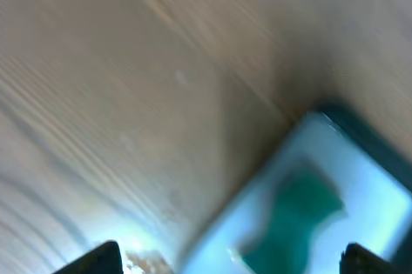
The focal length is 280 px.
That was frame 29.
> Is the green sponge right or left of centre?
right
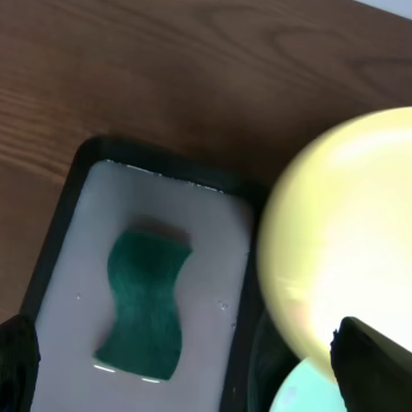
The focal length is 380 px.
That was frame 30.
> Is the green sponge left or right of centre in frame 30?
left
